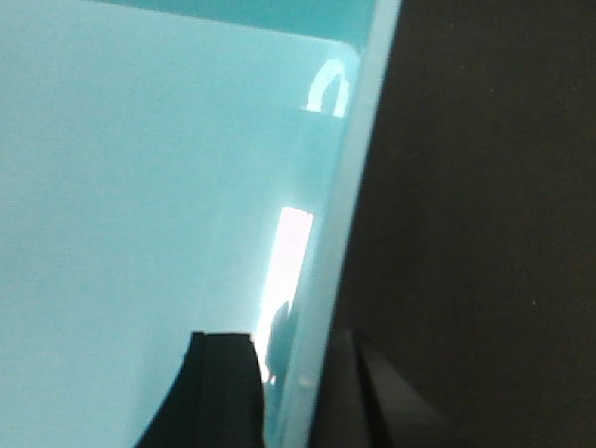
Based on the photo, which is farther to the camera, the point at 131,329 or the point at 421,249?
the point at 421,249

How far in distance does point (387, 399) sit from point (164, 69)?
0.518ft

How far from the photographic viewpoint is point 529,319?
431mm

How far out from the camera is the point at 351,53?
0.691ft

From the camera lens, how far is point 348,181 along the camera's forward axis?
0.11m

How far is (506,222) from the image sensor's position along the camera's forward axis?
475mm

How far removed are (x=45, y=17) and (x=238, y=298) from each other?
129mm

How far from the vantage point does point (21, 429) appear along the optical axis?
7.42 inches

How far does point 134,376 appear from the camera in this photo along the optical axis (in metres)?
0.20

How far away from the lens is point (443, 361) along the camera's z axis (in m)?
0.42

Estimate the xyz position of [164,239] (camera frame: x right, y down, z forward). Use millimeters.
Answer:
(-47, 6, 198)

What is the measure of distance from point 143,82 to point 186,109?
1.9 centimetres

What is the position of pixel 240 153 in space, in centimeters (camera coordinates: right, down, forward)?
(-2.1, -2.5, 20.3)

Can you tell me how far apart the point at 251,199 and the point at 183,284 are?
39 millimetres

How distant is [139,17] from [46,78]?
41 mm

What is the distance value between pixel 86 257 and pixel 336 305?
8.60 inches

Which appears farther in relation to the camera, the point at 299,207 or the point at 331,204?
the point at 299,207

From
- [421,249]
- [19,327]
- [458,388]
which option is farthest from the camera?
[421,249]

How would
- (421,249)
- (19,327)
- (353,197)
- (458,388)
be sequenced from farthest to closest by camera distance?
(421,249) > (458,388) > (19,327) > (353,197)

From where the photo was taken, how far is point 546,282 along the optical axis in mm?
448

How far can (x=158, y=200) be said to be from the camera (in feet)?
0.66

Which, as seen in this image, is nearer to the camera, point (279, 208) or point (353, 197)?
point (353, 197)

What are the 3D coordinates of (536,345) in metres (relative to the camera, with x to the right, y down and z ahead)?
(0.173, 0.089, 0.422)
